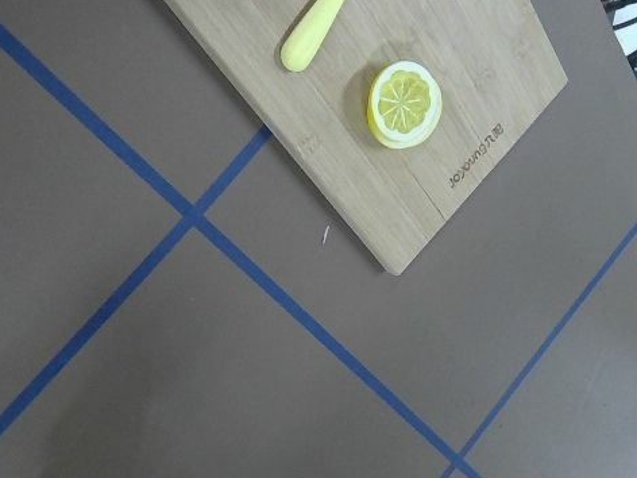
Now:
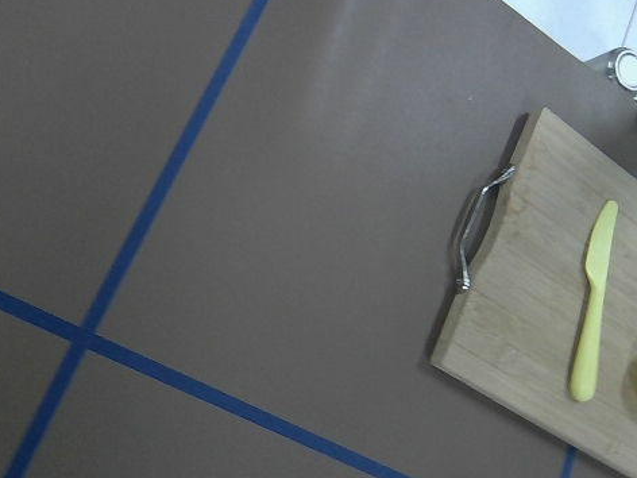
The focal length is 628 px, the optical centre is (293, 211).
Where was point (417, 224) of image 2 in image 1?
out of view
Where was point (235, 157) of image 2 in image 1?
out of view
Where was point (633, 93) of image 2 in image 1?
out of view
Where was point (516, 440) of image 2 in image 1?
[197, 84]
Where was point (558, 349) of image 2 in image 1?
out of view
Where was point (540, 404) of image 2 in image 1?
[237, 49]
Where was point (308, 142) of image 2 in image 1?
out of view
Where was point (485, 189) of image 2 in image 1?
out of view
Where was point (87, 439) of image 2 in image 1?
out of view
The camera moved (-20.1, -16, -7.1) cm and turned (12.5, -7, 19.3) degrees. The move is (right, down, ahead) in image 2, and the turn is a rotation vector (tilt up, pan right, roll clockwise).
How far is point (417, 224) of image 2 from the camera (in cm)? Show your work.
In image 1: out of view, so can't triangulate
Depth: about 49.0 cm
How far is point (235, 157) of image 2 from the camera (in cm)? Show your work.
In image 1: out of view, so can't triangulate
Depth: about 43.8 cm
